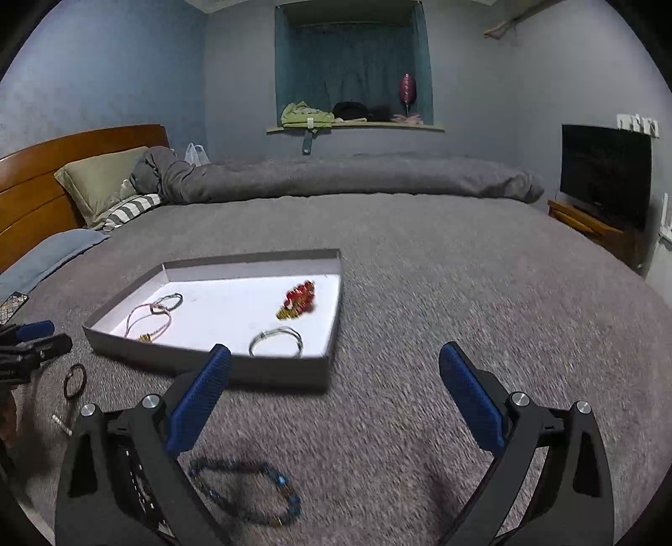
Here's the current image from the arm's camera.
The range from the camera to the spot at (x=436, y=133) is 196.1 cm.
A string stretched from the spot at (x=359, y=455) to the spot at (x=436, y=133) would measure 248.1 cm.
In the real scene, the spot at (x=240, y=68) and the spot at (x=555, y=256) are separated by 275.0 cm, point to point.
